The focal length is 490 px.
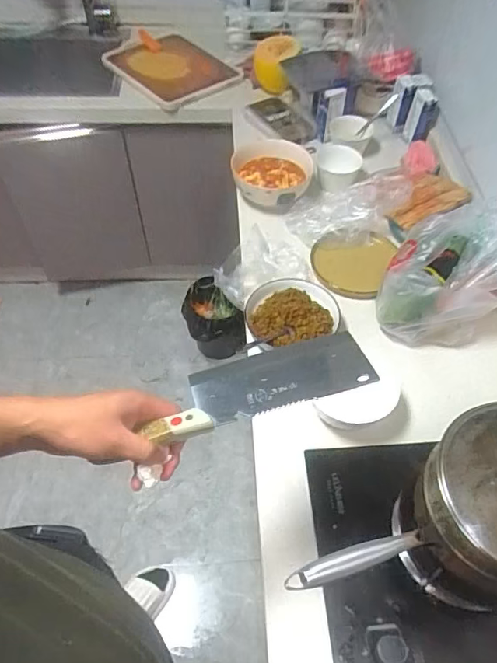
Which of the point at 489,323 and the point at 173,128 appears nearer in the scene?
the point at 489,323

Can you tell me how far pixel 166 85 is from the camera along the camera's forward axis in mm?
1835

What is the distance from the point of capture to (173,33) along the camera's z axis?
2.006 meters

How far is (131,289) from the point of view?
8.135ft

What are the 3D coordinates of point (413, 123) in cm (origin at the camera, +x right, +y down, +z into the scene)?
(47.9, -59.3, 150.4)

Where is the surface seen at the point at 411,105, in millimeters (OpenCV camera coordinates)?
(469, -641, 1503)

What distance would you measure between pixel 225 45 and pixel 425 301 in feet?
4.438

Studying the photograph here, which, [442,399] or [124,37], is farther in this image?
[124,37]

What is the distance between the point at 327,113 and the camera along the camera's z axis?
1.507 m

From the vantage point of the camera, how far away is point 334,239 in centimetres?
123.8

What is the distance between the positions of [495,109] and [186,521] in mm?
1589

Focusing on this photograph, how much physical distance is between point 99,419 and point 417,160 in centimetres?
132.0

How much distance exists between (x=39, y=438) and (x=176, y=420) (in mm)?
133

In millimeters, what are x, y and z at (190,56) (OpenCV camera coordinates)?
(-205, -978, 1920)

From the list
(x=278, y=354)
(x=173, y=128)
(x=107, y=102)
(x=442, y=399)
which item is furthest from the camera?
(x=173, y=128)

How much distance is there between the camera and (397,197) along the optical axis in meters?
1.297

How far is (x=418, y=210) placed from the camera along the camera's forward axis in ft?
4.230

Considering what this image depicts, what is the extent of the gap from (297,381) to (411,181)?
3.032 feet

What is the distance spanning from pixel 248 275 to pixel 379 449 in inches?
19.09

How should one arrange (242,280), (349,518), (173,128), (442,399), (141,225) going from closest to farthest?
(349,518) → (442,399) → (242,280) → (173,128) → (141,225)

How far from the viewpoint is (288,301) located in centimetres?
107.3

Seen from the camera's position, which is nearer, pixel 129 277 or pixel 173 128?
pixel 173 128

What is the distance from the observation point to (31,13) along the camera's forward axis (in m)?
2.049
